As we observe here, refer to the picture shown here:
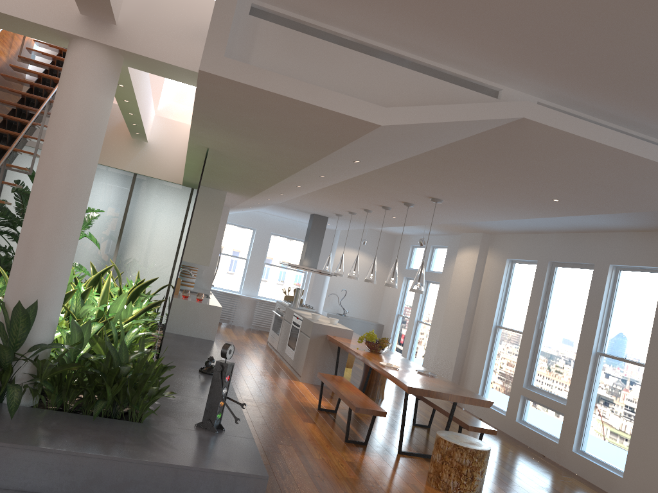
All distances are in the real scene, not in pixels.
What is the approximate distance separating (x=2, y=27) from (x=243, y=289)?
919 cm

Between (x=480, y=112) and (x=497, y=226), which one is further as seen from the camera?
(x=497, y=226)

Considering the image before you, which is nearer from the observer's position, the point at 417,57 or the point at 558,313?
the point at 417,57

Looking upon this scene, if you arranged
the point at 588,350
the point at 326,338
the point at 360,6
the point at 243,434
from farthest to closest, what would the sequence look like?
the point at 326,338 > the point at 588,350 > the point at 243,434 > the point at 360,6

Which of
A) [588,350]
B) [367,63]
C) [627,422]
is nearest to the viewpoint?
[367,63]

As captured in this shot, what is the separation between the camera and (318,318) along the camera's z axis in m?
8.36

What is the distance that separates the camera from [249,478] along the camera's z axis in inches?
121

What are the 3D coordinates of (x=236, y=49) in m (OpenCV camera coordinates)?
(-0.44, -0.92, 2.67)

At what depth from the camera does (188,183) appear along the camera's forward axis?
7304 mm

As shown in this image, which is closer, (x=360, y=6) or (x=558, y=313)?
(x=360, y=6)

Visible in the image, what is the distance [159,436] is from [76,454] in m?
0.57

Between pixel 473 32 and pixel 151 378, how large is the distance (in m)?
2.99

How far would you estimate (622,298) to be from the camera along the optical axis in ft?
20.6

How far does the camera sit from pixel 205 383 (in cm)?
490

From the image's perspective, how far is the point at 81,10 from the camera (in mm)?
3340

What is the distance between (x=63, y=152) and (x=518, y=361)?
6.24 metres

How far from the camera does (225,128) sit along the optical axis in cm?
356

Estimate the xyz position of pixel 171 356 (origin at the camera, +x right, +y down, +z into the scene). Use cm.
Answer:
(-158, 111, 572)

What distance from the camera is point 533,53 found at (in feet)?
8.53

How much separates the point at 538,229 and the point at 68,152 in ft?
19.4

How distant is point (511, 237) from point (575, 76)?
5.93m

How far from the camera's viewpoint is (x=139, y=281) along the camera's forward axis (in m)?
6.34

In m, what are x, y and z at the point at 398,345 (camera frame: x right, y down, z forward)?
(1.41, 2.00, 11.55)
